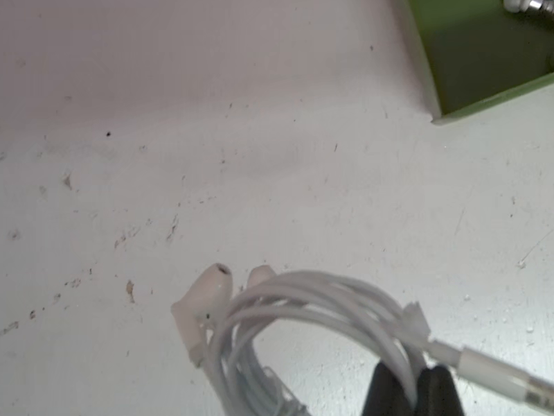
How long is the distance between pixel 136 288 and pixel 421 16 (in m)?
0.211

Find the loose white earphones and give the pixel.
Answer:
(277, 354)

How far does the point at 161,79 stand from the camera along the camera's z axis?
0.928 ft

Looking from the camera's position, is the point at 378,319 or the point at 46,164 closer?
the point at 378,319

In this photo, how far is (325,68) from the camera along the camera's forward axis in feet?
0.879

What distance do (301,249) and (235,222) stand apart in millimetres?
39

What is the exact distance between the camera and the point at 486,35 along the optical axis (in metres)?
0.250

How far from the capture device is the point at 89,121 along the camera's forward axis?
0.952 ft

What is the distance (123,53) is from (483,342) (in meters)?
0.254

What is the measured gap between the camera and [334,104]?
10.58 inches

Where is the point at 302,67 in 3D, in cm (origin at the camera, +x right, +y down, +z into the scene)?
(1.4, -7.6, 27.0)

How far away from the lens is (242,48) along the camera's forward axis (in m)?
0.275

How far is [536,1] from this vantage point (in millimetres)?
233

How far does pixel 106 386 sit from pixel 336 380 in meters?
0.117

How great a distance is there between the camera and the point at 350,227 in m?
0.272

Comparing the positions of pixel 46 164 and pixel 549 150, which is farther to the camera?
pixel 46 164

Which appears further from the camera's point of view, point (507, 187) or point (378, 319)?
point (507, 187)

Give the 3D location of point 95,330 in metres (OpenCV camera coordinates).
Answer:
(-0.086, 0.056, 0.296)
